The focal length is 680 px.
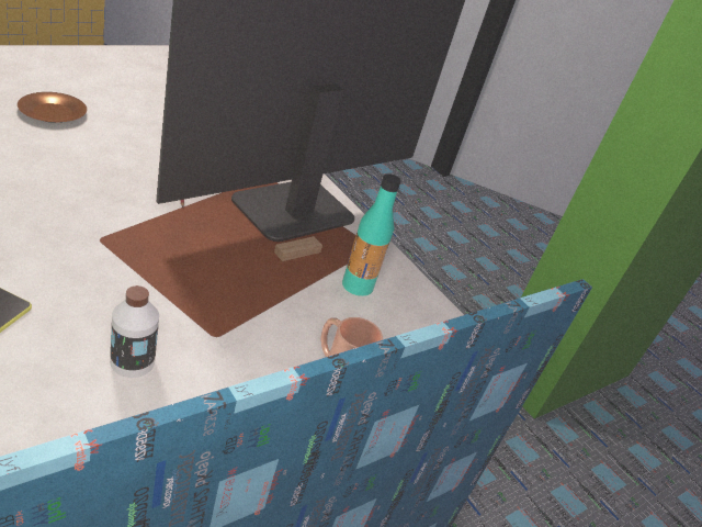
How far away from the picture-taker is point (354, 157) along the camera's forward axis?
1.41 m

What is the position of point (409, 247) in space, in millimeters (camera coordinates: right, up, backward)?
(252, 69, -2934)

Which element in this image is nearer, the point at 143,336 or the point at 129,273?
the point at 143,336

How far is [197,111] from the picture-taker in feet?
3.60

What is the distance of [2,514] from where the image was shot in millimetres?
605

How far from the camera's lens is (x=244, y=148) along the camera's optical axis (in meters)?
1.21

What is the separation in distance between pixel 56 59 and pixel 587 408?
78.64 inches

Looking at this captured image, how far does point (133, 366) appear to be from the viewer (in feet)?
3.10

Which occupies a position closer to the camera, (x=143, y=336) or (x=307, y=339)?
(x=143, y=336)

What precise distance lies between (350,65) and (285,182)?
0.32m

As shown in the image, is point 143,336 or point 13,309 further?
point 13,309

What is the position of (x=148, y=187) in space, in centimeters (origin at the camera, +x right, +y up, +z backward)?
(-40.2, 15.1, -134.0)

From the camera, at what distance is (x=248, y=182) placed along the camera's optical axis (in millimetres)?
1267

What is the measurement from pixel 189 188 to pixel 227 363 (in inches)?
13.40

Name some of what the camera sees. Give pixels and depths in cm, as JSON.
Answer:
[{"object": "bottle", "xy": [372, 240], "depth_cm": 115.9}, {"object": "plate", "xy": [52, 107], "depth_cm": 148.6}]

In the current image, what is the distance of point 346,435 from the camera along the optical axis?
2.916ft

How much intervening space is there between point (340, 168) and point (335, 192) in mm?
100

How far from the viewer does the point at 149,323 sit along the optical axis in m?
0.92
